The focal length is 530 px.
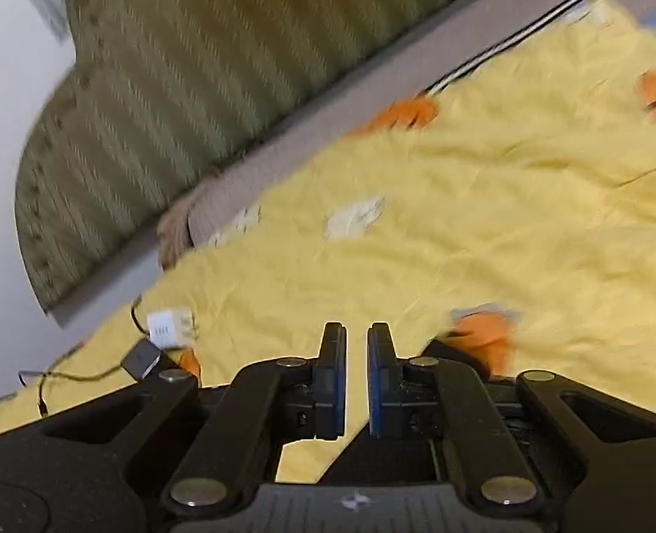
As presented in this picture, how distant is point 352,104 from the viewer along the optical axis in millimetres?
894

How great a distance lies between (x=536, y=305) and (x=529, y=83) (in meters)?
0.312

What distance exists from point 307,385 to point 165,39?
94.2 cm

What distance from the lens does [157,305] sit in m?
0.647

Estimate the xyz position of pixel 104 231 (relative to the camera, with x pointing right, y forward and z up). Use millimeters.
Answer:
(-451, 991, 62)

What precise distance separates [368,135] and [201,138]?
45.0cm

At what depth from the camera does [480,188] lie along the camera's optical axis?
44.3 cm

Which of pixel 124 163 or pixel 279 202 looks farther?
pixel 124 163

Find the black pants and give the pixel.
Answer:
[441, 351]

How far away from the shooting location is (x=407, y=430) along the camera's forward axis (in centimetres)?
9.9

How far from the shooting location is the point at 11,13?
0.810m

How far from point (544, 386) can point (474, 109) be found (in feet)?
1.709

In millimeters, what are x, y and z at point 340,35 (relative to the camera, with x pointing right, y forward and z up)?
(22, 982, 460)

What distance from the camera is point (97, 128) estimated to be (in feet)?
2.985

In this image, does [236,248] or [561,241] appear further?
[236,248]

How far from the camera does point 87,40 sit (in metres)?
0.844

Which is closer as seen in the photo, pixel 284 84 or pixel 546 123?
pixel 546 123

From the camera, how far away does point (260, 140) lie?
1021mm
